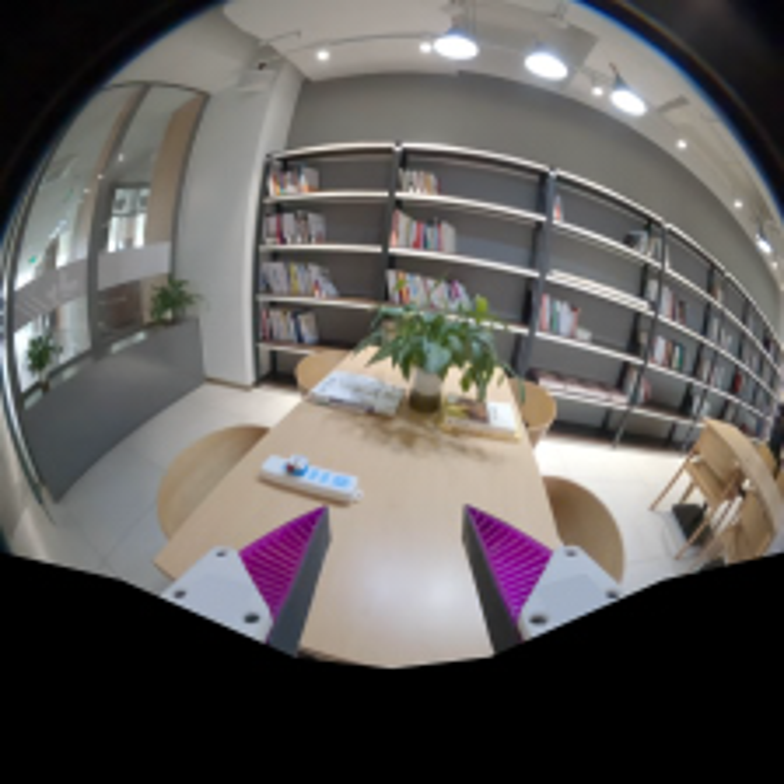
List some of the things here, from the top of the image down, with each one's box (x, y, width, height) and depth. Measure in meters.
green potted plant: [150, 273, 50, 53]; 2.003 m
green potted plant: [354, 298, 160, 115]; 0.700 m
wooden chair: [294, 350, 52, 42]; 1.335 m
book: [308, 371, 98, 45]; 0.904 m
wooden chair: [514, 382, 42, 66]; 1.159 m
book: [441, 392, 81, 49]; 0.829 m
wooden chair: [158, 427, 112, 112]; 0.683 m
white power strip: [262, 455, 102, 49]; 0.546 m
wooden chair: [542, 476, 81, 105]; 0.603 m

